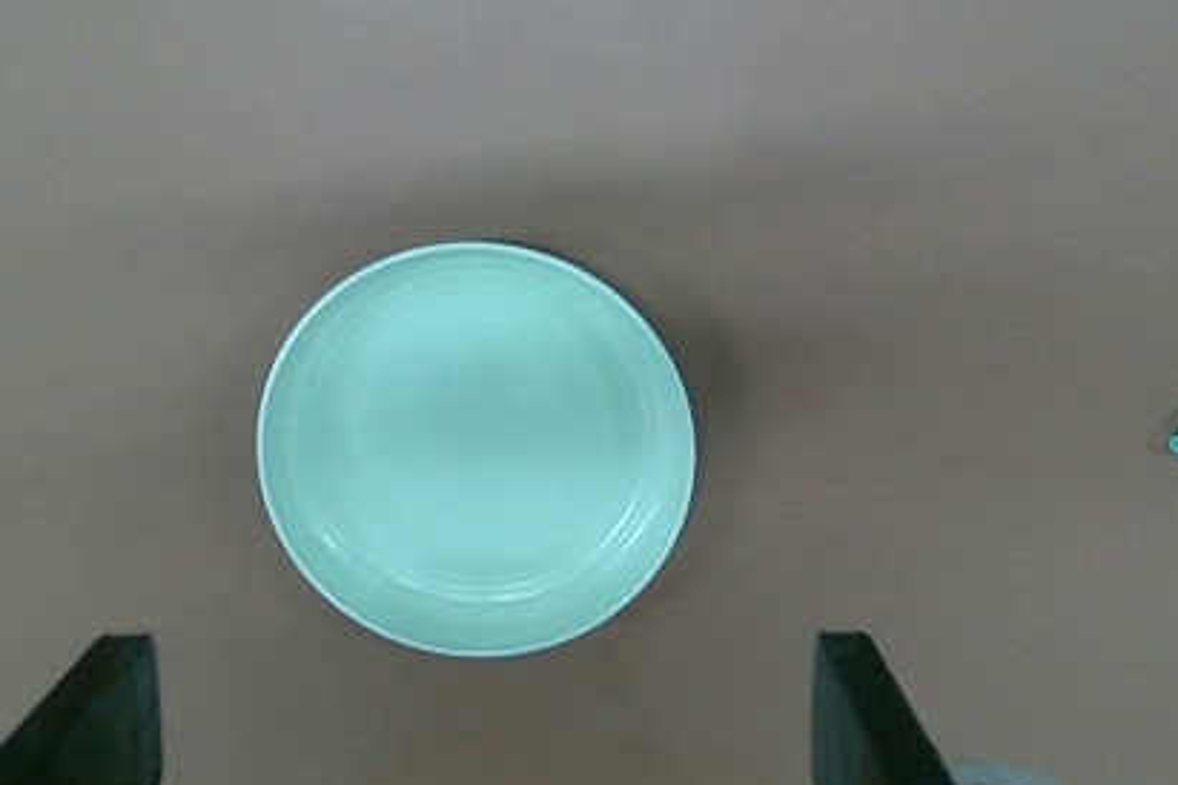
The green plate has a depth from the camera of 52.1cm.
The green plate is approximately 19.7cm in width.
